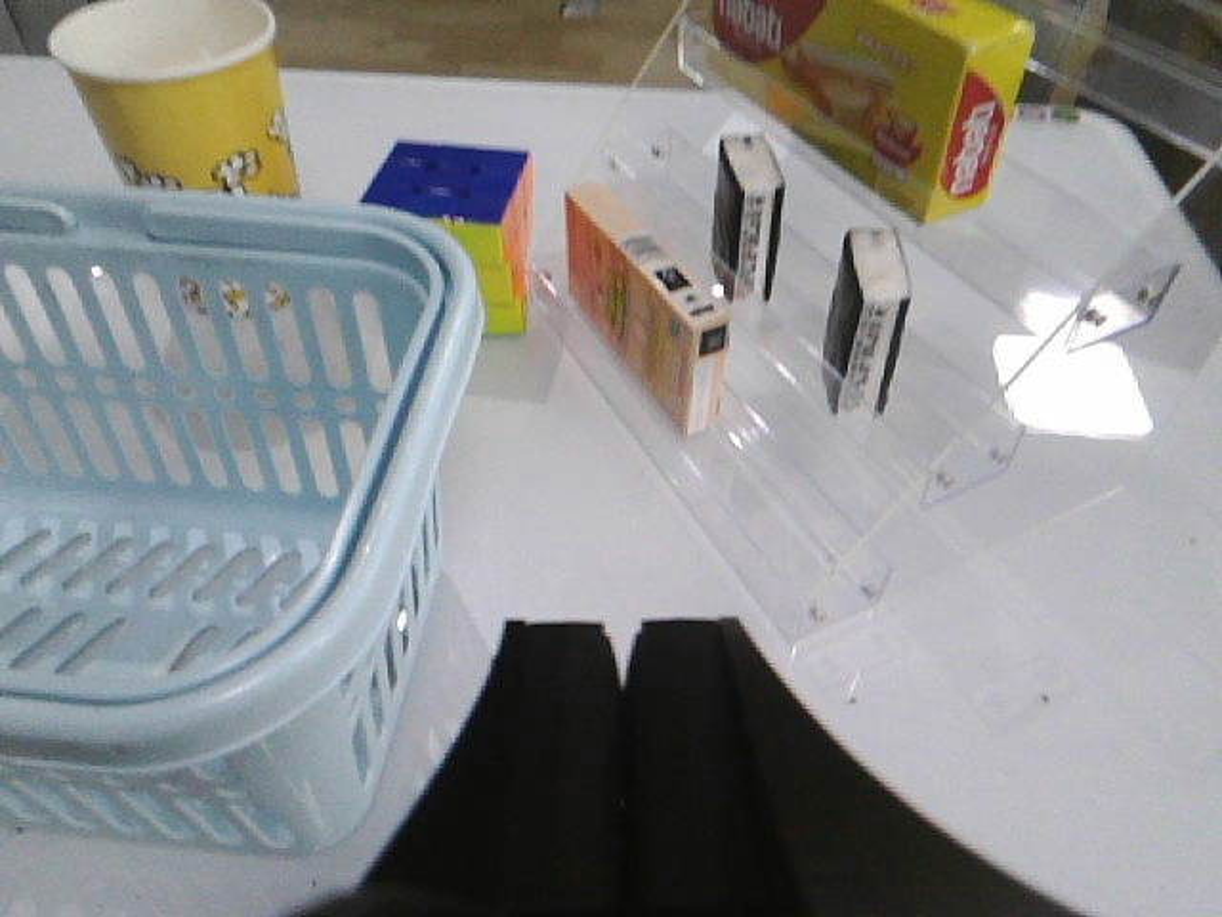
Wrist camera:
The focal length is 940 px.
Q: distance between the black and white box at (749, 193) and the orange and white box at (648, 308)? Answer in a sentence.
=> That's roughly 8.9 cm.
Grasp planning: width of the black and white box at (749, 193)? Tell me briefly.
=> roughly 3.5 cm
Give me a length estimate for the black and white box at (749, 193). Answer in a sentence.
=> That's around 8.3 cm.
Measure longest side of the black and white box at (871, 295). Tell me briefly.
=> around 8.4 cm
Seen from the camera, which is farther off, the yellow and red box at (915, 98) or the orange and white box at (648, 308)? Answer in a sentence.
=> The orange and white box is further.
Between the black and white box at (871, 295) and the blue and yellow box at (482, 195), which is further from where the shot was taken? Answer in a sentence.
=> The blue and yellow box is the more distant one.
